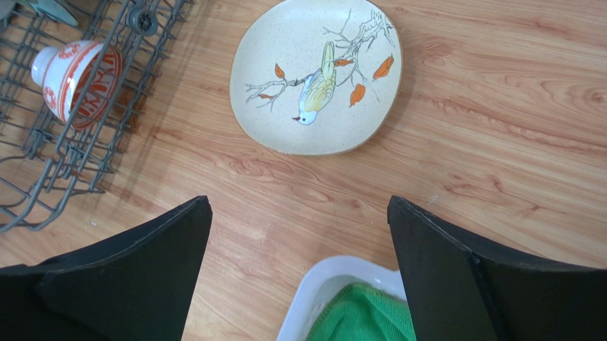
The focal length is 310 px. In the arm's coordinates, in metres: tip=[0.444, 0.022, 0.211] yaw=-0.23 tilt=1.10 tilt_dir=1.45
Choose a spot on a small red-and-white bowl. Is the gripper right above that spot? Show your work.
Small red-and-white bowl: pixel (62, 67)
Where the gripper would land: (341, 221)
Error right in the image ≈ -0.279 m
Error up in the image ≈ 0.163 m
Image right, in the arm's axes = (cos(yaw), sin(yaw)) = (cos(-0.23), sin(-0.23)) = (0.974, -0.228)
Image up, in the arm's axes = (-sin(yaw), cos(yaw)) = (0.228, 0.974)
Move = error right × image right + error up × image up = -0.279 × (0.974, -0.228) + 0.163 × (0.228, 0.974) = (-0.235, 0.222) m
Target = tip + move = (0.444, 0.022) + (-0.235, 0.222) = (0.209, 0.244) m
Length of the move = √((-0.235)² + 0.222²) = 0.323 m
Lined up (within 0.02 m)? 0.323 ≥ 0.02, so no
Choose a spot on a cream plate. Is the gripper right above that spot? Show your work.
Cream plate: pixel (315, 77)
Where the gripper would land: (341, 221)
Error right in the image ≈ -0.023 m
Error up in the image ≈ 0.167 m
Image right, in the arm's axes = (cos(yaw), sin(yaw)) = (cos(-0.23), sin(-0.23)) = (0.974, -0.228)
Image up, in the arm's axes = (-sin(yaw), cos(yaw)) = (0.228, 0.974)
Move = error right × image right + error up × image up = -0.023 × (0.974, -0.228) + 0.167 × (0.228, 0.974) = (0.016, 0.168) m
Target = tip + move = (0.444, 0.022) + (0.016, 0.168) = (0.460, 0.190) m
Length of the move = √(0.016² + 0.168²) = 0.169 m
Lined up (within 0.02 m)? 0.169 ≥ 0.02, so no
